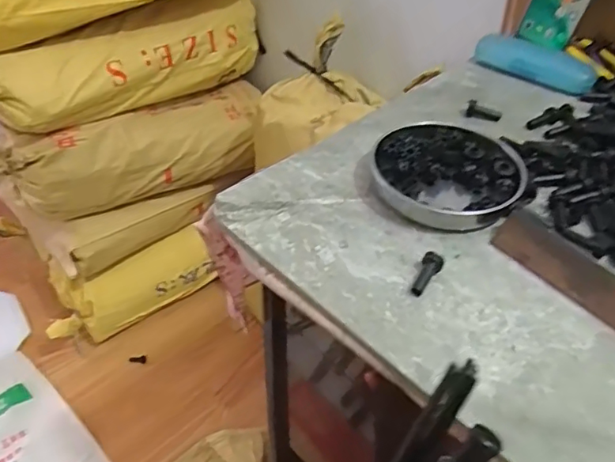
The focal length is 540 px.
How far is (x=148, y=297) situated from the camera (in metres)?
1.33

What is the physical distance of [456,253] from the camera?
1.533 feet

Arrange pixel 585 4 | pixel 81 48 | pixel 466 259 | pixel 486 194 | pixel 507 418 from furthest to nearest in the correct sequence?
pixel 81 48, pixel 585 4, pixel 486 194, pixel 466 259, pixel 507 418

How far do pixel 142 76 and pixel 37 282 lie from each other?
71.5 cm

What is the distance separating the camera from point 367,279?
438mm

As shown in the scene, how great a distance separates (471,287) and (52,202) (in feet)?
3.10

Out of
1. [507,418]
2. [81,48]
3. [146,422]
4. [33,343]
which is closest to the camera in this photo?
[507,418]

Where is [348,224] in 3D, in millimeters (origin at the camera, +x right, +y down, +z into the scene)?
(37, -6, 493)

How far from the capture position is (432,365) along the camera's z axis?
1.259 ft

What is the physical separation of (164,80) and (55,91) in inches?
9.12

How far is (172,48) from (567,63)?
79.7 cm

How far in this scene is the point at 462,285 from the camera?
17.28 inches

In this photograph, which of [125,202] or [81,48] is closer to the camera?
[81,48]

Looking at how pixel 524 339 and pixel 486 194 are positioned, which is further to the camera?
pixel 486 194

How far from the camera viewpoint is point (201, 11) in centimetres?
120.6

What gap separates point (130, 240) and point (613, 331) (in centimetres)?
105.8

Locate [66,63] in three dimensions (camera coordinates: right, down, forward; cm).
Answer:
(-46.0, -31.9, 102.8)

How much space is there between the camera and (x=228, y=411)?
47.60 inches

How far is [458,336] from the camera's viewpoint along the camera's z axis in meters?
0.40

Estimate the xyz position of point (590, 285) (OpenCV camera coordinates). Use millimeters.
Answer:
(223, 43, 425)

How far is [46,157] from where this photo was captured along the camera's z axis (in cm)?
105.4

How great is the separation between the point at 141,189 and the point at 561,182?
3.060 ft

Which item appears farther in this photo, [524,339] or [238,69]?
[238,69]
